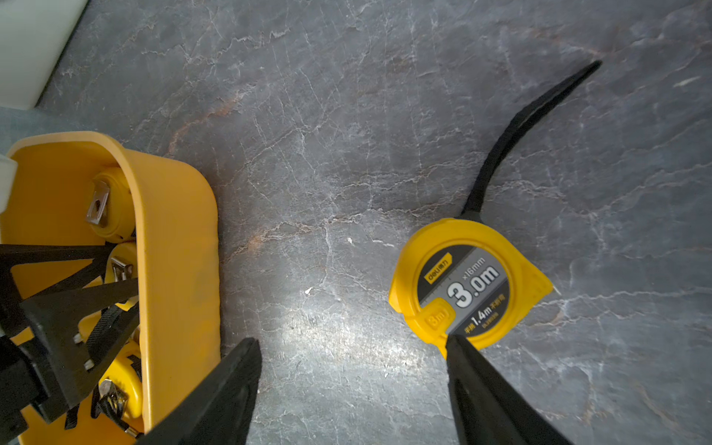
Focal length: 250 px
The surface at (540, 147) and the surface at (283, 38) sit about 17 cm from each other.
From where the picture was taken, the surface at (622, 403) is about 12 cm away.
Seen from the camera, the surface at (202, 340) lies at a depth of 18 cm.
The camera sees the surface at (540, 147) at a depth of 13 cm.
The range from the camera to the surface at (283, 38) is 18 cm.
The surface at (283, 302) has a depth from the camera of 19 cm.
The surface at (220, 117) lies at a distance from the surface at (202, 340) of about 16 cm.
